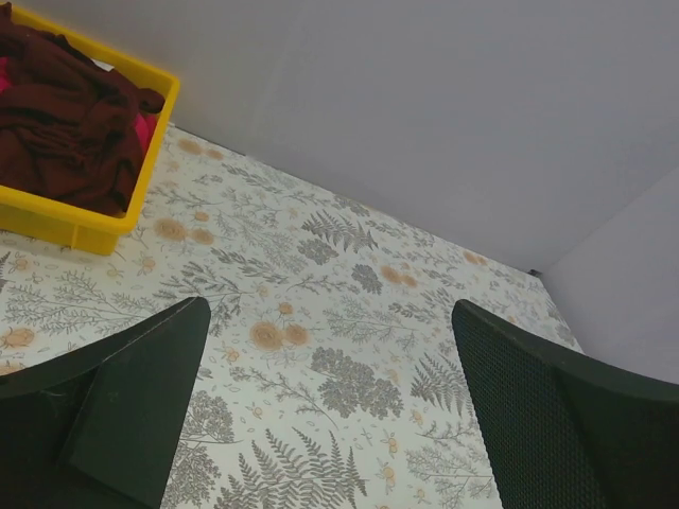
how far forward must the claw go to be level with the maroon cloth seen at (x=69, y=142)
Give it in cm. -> 29 centimetres
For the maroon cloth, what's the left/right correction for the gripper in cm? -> left: 27 centimetres
